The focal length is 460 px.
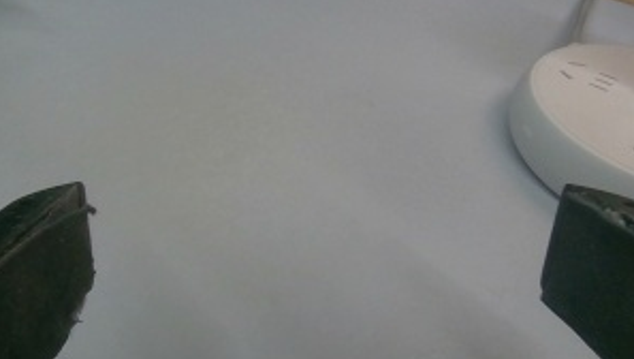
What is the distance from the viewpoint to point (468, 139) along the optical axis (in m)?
0.241

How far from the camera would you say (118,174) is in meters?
0.203

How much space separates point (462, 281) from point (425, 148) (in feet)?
0.245

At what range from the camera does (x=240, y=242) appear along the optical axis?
18.4 centimetres

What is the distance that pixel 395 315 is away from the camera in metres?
0.169

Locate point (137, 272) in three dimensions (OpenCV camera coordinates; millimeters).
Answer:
(-68, 35, 170)

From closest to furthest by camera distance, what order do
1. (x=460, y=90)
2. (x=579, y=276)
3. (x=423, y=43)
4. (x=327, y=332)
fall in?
(x=579, y=276)
(x=327, y=332)
(x=460, y=90)
(x=423, y=43)

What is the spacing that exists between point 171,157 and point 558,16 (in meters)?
0.293

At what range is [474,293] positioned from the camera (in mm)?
178

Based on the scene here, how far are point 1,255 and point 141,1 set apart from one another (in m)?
0.307

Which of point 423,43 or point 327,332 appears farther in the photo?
point 423,43

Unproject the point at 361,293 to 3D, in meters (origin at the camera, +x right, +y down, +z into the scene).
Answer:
(0.016, 0.042, 0.173)

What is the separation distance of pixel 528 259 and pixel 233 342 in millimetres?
119

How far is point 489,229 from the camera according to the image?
0.201 meters

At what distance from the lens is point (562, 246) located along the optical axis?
0.086m

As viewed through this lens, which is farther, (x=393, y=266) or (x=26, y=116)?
(x=26, y=116)

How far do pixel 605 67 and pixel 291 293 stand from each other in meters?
0.190

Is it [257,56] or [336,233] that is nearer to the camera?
[336,233]

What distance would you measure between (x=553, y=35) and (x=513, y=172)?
151mm

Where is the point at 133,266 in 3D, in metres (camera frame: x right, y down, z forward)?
(-0.071, 0.033, 0.172)

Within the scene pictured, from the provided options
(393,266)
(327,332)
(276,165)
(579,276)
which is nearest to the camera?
(579,276)

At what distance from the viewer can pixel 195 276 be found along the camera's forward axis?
17.1cm

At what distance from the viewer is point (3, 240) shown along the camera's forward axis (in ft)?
0.203
